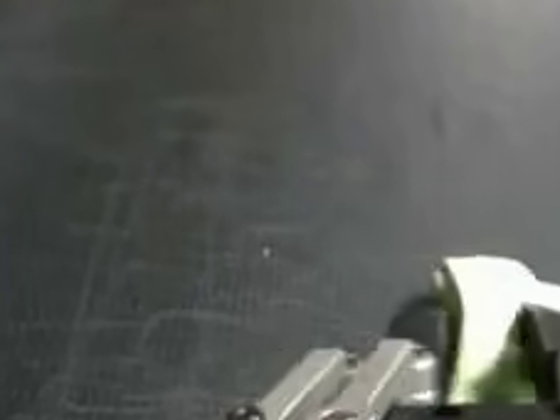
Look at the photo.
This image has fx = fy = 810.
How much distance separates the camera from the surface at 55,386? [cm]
Around 21.0 cm.
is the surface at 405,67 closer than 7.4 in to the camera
Nope.
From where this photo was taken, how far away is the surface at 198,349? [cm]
Around 21.9 cm.
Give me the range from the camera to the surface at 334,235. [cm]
Around 24.9 cm.
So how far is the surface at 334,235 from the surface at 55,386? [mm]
Around 85 mm.
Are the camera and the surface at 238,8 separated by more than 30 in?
Nope.
